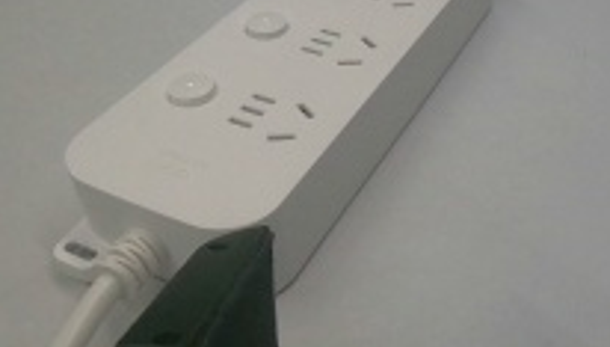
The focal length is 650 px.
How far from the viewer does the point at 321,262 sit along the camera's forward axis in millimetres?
193

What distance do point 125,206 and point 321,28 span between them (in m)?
0.096

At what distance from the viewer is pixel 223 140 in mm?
187

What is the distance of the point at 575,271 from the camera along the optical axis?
183mm

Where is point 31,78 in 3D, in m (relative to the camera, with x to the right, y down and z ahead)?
(-0.107, -0.037, 0.275)

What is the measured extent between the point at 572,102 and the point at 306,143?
0.121m

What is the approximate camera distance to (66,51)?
28.9 centimetres

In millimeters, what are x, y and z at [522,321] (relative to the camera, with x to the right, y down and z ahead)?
(61, 41, 171)

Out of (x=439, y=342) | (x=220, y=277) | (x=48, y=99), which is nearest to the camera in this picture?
(x=220, y=277)

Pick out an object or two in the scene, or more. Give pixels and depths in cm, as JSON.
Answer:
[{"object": "power strip", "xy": [303, 84], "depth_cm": 20.5}]

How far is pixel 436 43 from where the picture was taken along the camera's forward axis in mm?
240

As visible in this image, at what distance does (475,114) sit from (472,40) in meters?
0.053

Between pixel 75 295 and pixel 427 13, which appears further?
pixel 427 13

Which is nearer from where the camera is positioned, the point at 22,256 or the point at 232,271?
the point at 232,271

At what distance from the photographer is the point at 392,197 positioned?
0.693ft

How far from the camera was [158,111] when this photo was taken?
0.200 m

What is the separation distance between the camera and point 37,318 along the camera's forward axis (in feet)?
0.609

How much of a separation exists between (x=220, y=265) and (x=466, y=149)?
154 mm
